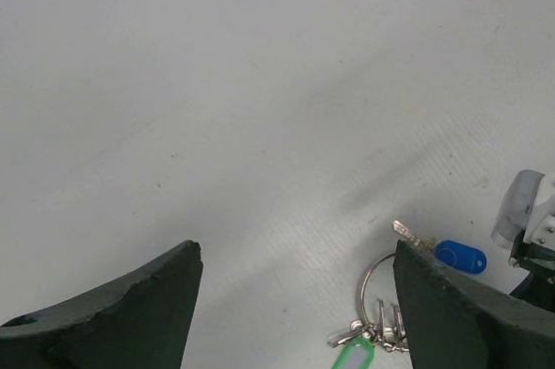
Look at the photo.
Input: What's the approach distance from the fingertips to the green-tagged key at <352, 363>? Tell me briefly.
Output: 0.7 inches ahead.
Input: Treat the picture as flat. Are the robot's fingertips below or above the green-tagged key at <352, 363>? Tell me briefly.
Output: The robot's fingertips appear above the green-tagged key at <352, 363> in the picture.
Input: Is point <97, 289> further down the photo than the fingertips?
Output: Yes.
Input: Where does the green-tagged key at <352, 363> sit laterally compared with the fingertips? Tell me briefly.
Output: Something like 1.7 inches right.
